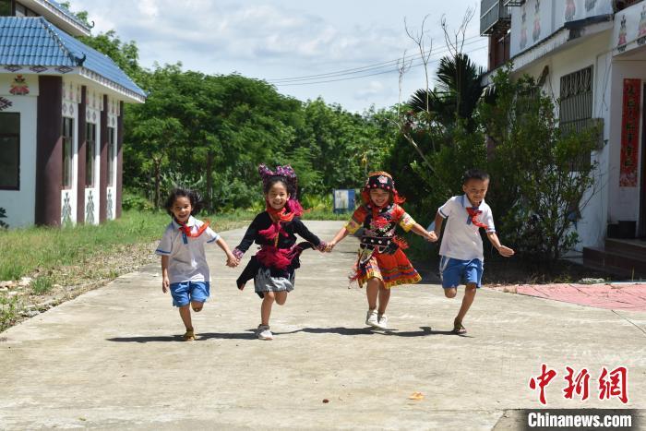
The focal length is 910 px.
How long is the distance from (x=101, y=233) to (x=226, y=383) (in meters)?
13.8

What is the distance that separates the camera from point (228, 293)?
35.8 ft

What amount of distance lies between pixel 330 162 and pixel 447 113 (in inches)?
1054

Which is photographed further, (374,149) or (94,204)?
(374,149)

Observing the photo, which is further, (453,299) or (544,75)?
(544,75)

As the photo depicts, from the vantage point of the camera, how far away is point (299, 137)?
45.8 meters

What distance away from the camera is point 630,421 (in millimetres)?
5219

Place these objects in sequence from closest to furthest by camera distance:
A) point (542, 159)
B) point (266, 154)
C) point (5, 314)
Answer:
1. point (5, 314)
2. point (542, 159)
3. point (266, 154)

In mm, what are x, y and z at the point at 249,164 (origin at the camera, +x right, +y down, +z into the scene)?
(-2878, -1991, 35625)

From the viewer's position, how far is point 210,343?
760 centimetres

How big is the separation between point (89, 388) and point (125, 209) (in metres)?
27.8

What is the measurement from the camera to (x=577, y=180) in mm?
12820

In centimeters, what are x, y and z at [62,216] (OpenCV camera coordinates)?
(-584, 2, 2033)

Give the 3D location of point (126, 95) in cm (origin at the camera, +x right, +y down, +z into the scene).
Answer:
(-537, -328, 2486)

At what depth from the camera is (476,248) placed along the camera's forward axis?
27.4ft

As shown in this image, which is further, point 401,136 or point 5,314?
point 401,136

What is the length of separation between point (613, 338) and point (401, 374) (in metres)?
2.38

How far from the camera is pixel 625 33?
43.4ft

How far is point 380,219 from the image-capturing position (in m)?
8.37

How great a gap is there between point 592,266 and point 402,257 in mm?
6076

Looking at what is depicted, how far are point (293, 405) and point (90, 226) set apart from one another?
53.9 ft

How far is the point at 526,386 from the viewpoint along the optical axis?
6051 mm

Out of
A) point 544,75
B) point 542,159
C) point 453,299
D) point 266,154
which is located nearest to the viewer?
point 453,299
